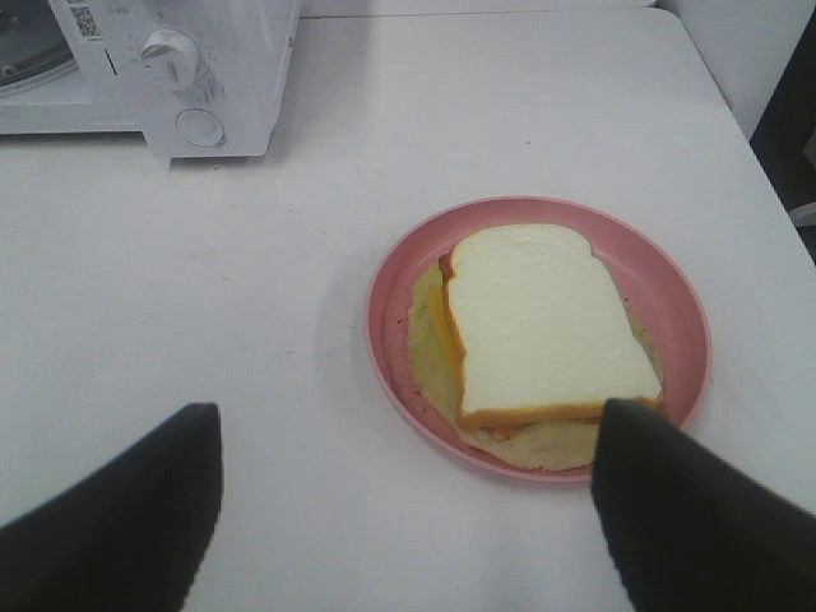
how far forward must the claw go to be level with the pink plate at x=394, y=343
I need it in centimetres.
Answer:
26.8 centimetres
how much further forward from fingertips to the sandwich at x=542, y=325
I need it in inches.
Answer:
8.9 inches
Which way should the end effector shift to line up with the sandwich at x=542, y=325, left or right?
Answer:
right
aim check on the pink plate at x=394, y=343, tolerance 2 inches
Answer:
no
